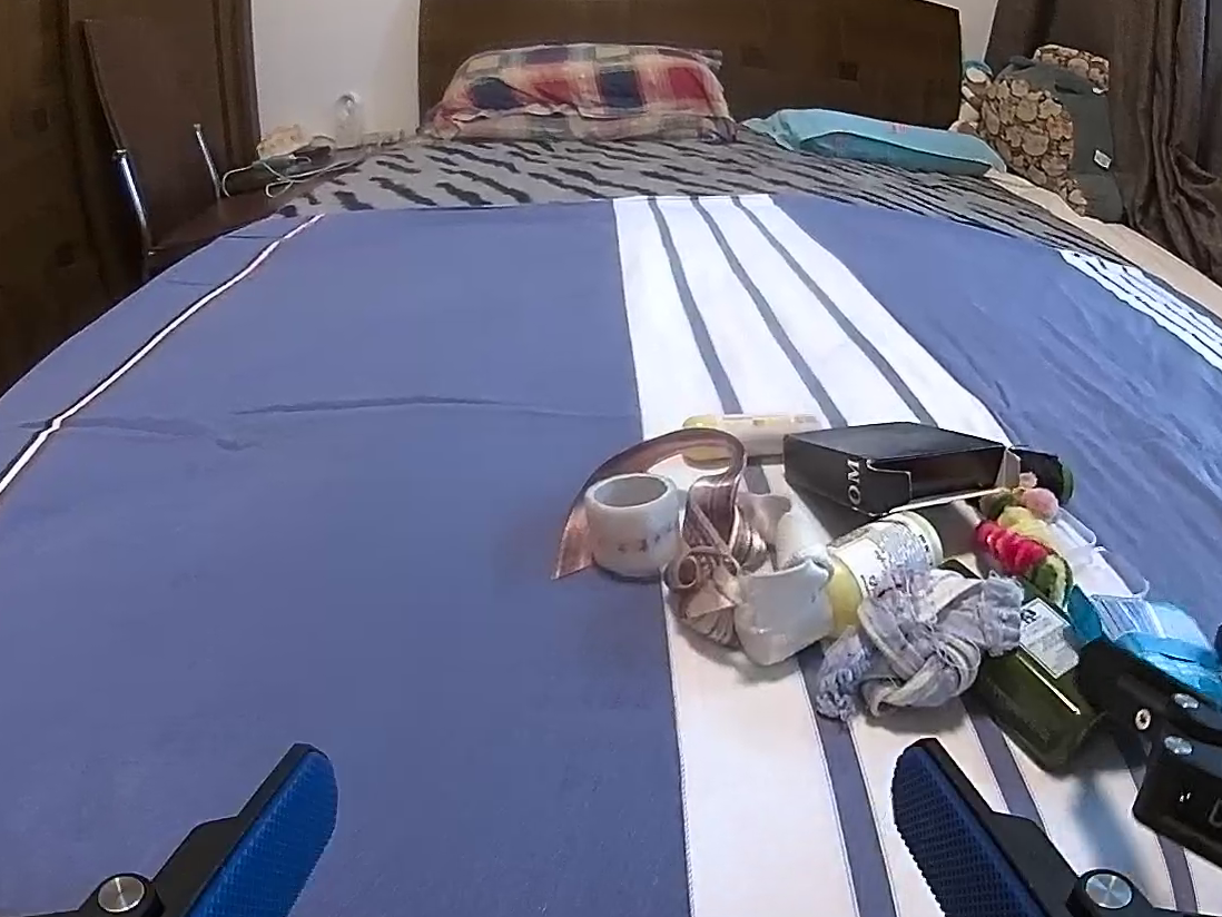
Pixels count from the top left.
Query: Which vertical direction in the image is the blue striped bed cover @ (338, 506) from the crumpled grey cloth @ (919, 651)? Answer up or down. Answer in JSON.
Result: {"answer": "up"}
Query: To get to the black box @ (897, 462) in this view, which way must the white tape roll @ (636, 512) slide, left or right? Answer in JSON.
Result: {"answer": "right"}
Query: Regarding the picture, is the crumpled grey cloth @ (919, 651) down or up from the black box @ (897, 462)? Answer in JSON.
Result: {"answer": "down"}
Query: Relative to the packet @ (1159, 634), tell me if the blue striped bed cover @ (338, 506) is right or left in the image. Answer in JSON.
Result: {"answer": "left"}
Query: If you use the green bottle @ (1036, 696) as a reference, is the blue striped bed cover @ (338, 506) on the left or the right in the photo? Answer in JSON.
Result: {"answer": "left"}
